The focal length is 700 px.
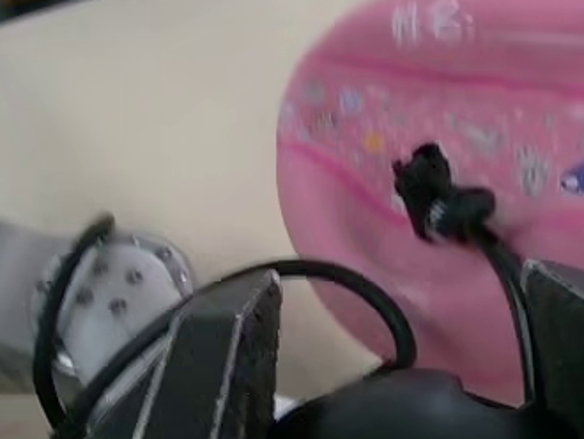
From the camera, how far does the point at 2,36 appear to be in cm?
71.2

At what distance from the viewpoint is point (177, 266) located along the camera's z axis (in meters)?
0.249

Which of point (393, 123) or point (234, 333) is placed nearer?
point (234, 333)

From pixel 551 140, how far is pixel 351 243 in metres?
0.075

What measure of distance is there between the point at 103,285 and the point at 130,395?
18.0 cm

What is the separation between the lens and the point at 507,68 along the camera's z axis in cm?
23.4

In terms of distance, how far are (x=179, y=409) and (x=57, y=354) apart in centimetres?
18.4

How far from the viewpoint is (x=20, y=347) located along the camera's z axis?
23.6 cm

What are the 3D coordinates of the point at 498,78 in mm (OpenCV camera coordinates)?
(71, -48, 236)

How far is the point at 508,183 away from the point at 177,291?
0.387ft

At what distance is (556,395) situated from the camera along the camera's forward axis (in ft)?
0.274

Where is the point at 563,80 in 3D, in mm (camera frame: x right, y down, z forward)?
(90, -46, 225)

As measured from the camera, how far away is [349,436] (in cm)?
7.4

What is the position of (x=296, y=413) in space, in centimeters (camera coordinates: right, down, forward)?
(0.1, 2.4, 8.3)

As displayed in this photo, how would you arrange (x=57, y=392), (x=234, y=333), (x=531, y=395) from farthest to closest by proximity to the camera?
(x=57, y=392)
(x=531, y=395)
(x=234, y=333)

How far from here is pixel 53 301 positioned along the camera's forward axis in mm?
233

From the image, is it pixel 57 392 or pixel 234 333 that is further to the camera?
pixel 57 392

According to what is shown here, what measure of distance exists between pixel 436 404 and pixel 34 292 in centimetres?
20.2

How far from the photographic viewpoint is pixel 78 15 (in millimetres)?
728

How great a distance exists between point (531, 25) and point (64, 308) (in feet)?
0.594

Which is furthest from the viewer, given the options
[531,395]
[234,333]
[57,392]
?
[57,392]

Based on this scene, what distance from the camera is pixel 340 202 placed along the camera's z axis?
0.248 meters
